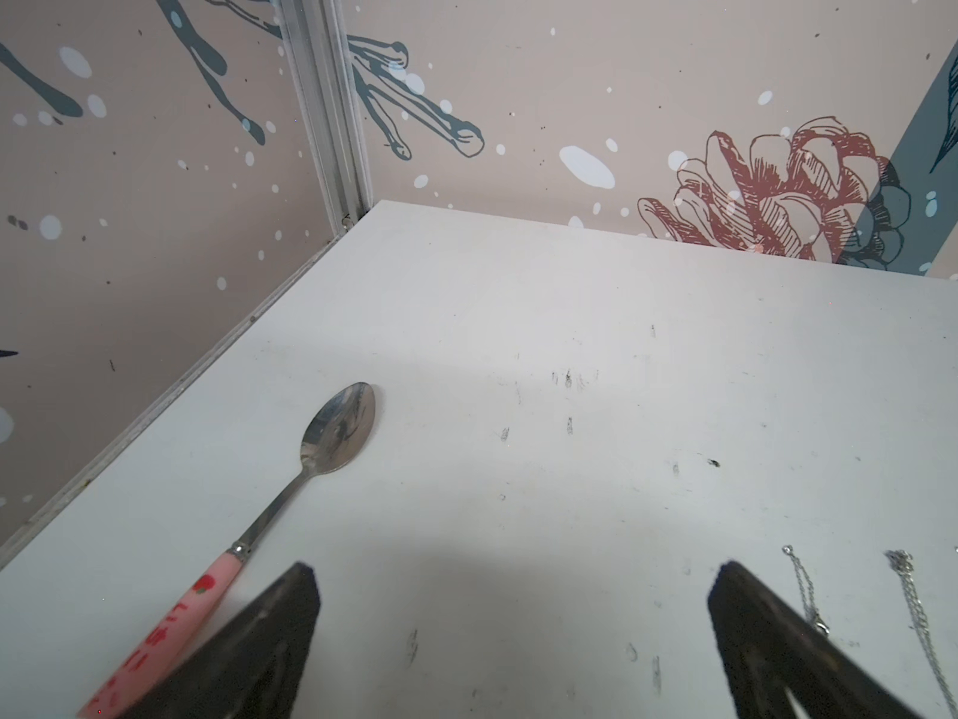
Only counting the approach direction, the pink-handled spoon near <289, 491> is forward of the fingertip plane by 9.0cm.
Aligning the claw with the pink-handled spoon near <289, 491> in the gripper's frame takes 11.3cm to the left and 6.3cm down.
